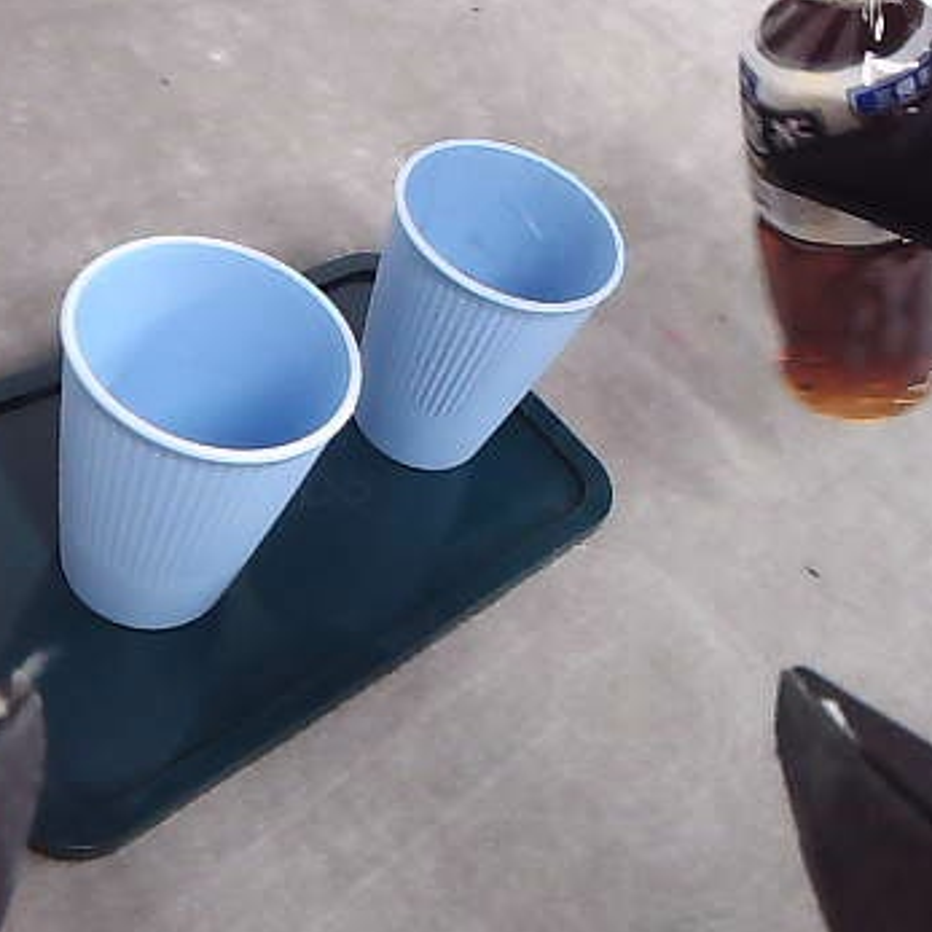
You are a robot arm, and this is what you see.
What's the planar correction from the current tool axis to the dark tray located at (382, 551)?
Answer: Left by 0.012 meters, down by 0.132 meters
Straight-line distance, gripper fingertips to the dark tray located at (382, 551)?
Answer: 0.325 meters
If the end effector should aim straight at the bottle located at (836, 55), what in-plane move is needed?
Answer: Right by 0.141 meters, up by 0.041 meters
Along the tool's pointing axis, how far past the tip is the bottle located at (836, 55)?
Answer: 0.322 meters
